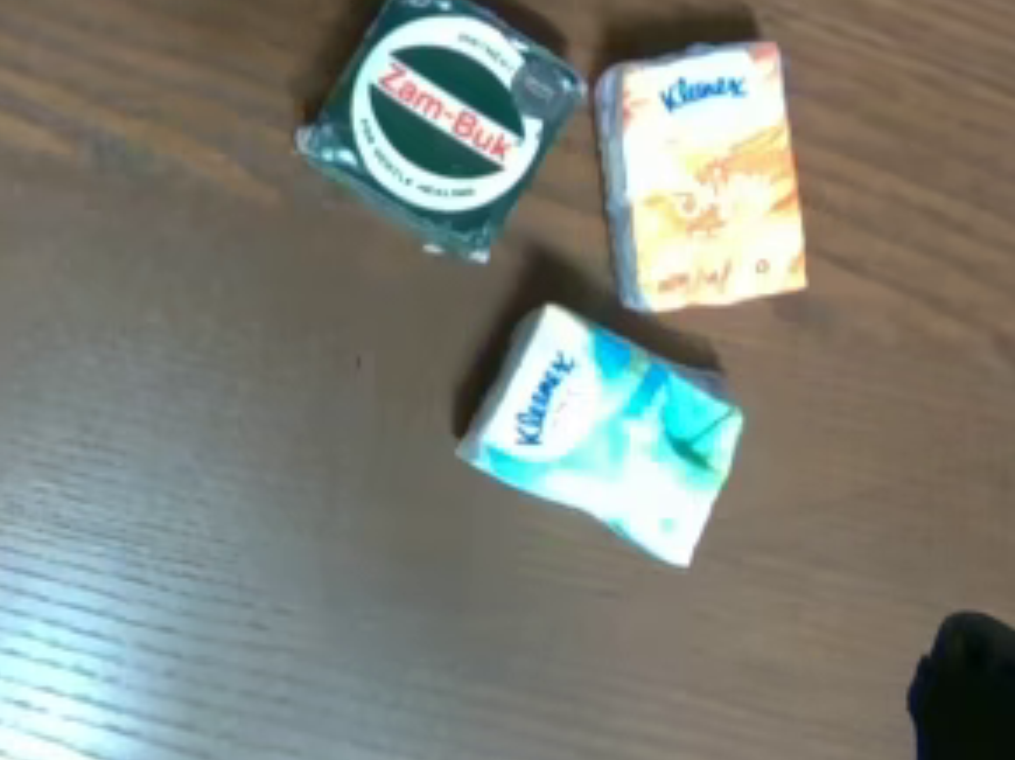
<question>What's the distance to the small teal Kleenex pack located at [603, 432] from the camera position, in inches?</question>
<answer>12.7 inches</answer>
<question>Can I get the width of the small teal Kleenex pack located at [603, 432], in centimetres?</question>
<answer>4.8 centimetres</answer>
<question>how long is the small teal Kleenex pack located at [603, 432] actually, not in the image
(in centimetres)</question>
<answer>7.2 centimetres</answer>
